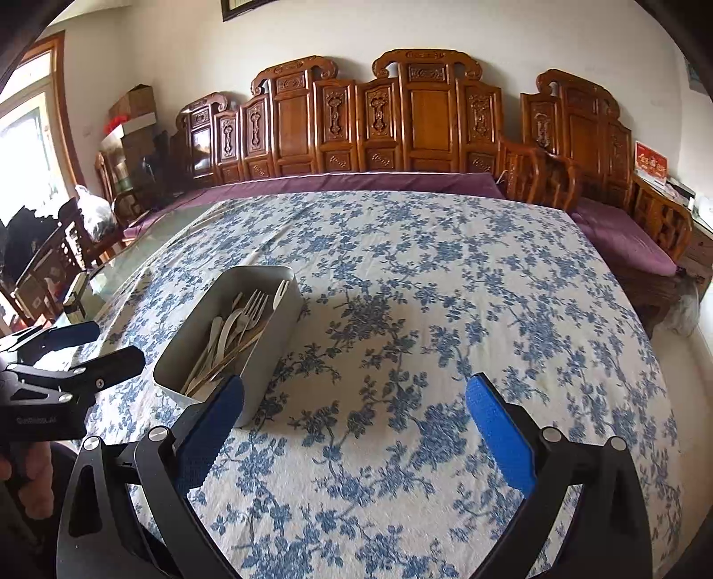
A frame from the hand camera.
Distance, the surface at (x=388, y=391) to the surface at (x=402, y=335)?
Options: 4.1 centimetres | 7.7 centimetres
Answer: 7.7 centimetres
What's the camera's distance to the surface at (x=257, y=234)?
Options: 57.0 centimetres | 30.9 centimetres
Answer: 57.0 centimetres
which one closer to camera, the surface at (x=388, y=391) or the surface at (x=156, y=472)?
Options: the surface at (x=388, y=391) | the surface at (x=156, y=472)
Answer: the surface at (x=156, y=472)
How far off is the surface at (x=171, y=244) from whoever took this picture?
Options: 37.3 centimetres | 102.5 centimetres | 61.8 centimetres | 169.8 centimetres
Answer: 61.8 centimetres
How far back from the lens is the surface at (x=402, y=335)?
Options: 130.6 centimetres | 64.7 centimetres | 15.9 centimetres | 32.1 centimetres
Answer: 32.1 centimetres
Less than 4.5 centimetres from the camera: is that where the surface at (x=492, y=439) is?
Options: No | Yes
Answer: No
What's the 3D distance the surface at (x=454, y=386) to the surface at (x=171, y=244)?
Options: 146.3 centimetres | 74.1 centimetres
Answer: 74.1 centimetres
From the camera, how far is the surface at (x=454, y=386)?
Options: 14.0 centimetres | 26.0 centimetres | 7.5 centimetres | 48.4 centimetres
Answer: 26.0 centimetres
